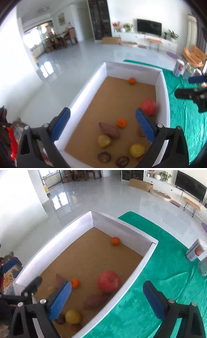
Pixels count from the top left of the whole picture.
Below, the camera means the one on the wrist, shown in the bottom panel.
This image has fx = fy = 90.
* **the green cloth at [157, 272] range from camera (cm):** 28.2
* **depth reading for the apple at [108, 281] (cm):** 24.5
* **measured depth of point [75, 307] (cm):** 24.5
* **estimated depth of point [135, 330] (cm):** 19.3
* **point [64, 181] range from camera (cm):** 309.6
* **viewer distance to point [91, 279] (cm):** 29.2
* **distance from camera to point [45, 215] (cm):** 148.9
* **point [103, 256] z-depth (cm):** 33.1
